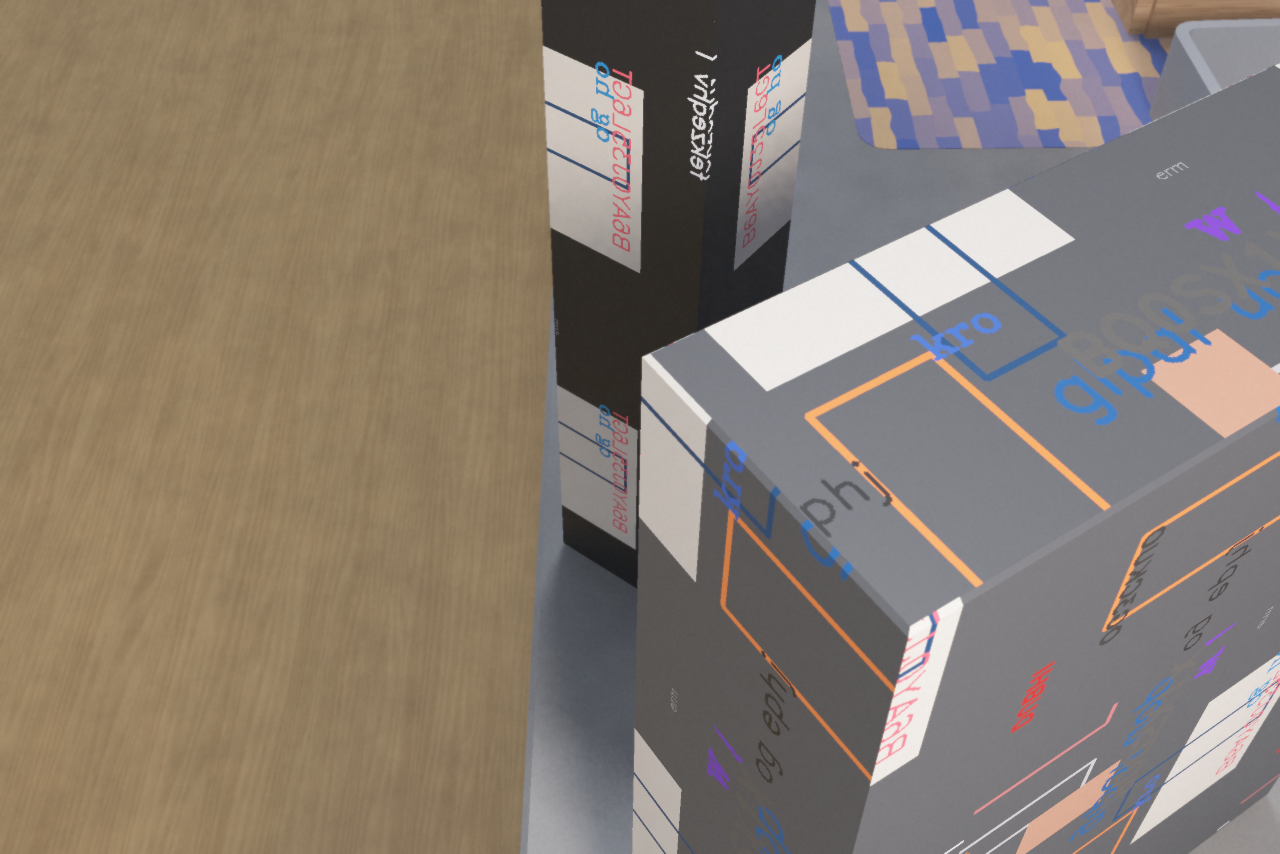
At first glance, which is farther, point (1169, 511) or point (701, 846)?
point (701, 846)

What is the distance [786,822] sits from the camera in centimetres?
23.2

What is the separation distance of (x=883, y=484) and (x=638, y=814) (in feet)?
0.450

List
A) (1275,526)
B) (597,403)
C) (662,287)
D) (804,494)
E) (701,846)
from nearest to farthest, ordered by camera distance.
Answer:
(804,494), (1275,526), (701,846), (662,287), (597,403)

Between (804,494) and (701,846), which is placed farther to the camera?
(701,846)

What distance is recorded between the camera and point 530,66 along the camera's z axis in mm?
2286

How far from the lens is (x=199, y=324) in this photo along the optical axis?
187.8 centimetres

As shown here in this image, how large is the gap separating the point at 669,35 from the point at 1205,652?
0.510 ft

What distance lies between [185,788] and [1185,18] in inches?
46.34

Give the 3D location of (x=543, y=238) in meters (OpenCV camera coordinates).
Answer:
(-0.133, -0.260, 2.004)

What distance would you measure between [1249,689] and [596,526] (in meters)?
0.191

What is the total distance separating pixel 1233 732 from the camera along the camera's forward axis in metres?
0.315

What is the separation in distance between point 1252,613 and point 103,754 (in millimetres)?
1389

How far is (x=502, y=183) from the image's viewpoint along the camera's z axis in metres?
2.085

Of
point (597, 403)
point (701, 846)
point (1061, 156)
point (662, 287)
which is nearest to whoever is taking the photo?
point (701, 846)

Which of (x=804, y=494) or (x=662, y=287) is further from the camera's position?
(x=662, y=287)

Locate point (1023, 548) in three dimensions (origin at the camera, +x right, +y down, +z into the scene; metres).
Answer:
(0.048, 0.015, 0.182)

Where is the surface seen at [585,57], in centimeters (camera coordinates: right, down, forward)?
(-1.2, -7.9, 31.1)

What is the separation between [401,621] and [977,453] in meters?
1.423

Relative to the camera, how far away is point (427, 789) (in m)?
1.433

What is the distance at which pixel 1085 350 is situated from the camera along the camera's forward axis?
207 mm

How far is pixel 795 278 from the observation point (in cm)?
53.2

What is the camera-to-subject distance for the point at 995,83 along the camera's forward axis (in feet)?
2.026
